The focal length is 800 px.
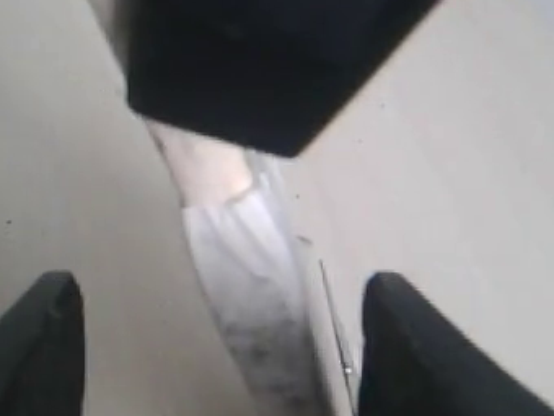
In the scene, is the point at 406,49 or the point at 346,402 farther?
the point at 406,49

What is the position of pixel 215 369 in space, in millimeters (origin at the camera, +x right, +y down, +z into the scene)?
(-16, 42, 218)

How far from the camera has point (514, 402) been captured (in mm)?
88

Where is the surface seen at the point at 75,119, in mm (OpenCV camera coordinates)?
(-64, -28, 251)

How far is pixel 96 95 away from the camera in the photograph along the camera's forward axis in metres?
0.264

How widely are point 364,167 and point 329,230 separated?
50 mm

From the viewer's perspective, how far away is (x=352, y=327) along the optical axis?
10.13 inches

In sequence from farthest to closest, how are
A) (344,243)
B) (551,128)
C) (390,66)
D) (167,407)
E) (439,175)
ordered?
(551,128)
(390,66)
(439,175)
(344,243)
(167,407)

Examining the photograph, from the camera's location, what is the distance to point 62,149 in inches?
9.43

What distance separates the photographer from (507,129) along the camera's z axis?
1.384 ft

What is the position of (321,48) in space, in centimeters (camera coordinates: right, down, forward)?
(0.4, -1.4, 6.8)

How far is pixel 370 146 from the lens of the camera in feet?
1.108

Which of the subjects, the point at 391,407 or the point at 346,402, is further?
the point at 346,402

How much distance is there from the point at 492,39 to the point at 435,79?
10.7cm

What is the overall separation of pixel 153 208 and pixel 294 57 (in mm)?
180

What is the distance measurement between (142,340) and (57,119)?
0.079 metres

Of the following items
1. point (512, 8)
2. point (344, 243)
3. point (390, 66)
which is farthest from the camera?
point (512, 8)

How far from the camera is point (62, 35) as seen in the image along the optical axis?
27.7cm

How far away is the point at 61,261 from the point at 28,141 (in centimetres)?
4.4

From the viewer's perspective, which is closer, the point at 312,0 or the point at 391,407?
the point at 312,0

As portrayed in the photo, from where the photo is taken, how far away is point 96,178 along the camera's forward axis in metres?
0.239

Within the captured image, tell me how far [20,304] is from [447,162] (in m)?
0.283

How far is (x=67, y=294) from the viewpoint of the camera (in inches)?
4.21
